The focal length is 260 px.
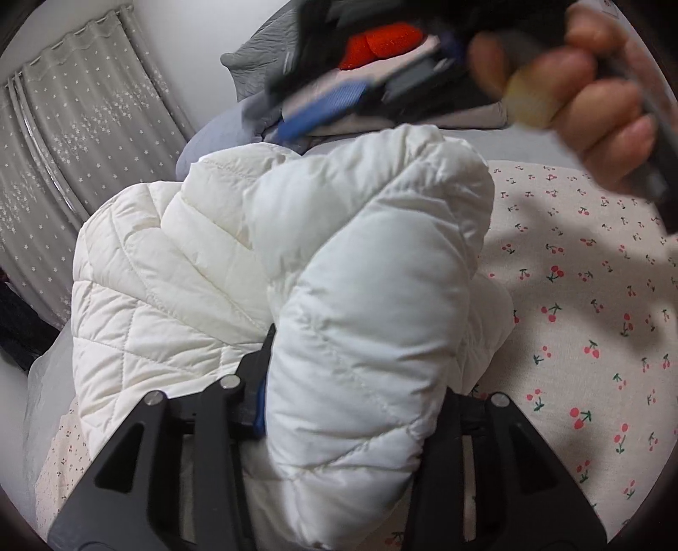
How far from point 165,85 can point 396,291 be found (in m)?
2.673

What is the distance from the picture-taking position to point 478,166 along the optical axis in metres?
0.074

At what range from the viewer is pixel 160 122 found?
1.626 meters

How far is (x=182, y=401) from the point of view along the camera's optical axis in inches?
2.76

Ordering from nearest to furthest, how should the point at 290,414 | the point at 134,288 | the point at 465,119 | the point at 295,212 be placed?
the point at 290,414, the point at 295,212, the point at 134,288, the point at 465,119

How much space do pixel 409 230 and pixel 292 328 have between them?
0.142ft

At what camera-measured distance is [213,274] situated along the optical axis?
140mm

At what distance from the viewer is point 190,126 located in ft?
6.178

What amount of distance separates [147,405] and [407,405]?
0.078 m

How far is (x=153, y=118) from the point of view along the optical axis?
1564 mm

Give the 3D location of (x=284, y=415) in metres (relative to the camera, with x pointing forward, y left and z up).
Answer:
(0.064, 0.012, -0.040)

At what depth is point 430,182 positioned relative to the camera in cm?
7.4

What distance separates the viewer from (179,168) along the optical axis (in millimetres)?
888

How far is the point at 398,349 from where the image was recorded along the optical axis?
6.4cm

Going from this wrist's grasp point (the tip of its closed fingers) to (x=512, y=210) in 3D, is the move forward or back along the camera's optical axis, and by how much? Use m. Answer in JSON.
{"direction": "forward", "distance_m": 0.096}

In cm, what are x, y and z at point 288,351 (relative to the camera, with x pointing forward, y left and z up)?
(7.1, 1.1, -2.3)

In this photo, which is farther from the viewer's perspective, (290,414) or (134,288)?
(134,288)

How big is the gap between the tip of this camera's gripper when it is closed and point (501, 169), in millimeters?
317

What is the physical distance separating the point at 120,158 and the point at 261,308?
7.552 ft

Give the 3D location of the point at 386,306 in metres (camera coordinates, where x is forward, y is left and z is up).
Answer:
(0.067, -0.015, -0.009)

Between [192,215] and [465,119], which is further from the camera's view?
[465,119]

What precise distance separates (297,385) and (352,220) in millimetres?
51

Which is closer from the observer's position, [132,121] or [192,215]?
[192,215]

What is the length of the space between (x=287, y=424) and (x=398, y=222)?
0.064 meters

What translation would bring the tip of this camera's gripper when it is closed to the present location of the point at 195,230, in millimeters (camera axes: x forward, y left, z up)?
(15, 82, 60)

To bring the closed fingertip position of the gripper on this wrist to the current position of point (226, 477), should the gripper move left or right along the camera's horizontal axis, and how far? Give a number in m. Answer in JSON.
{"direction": "left", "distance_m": 0.023}

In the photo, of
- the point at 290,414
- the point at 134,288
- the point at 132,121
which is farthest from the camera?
the point at 132,121
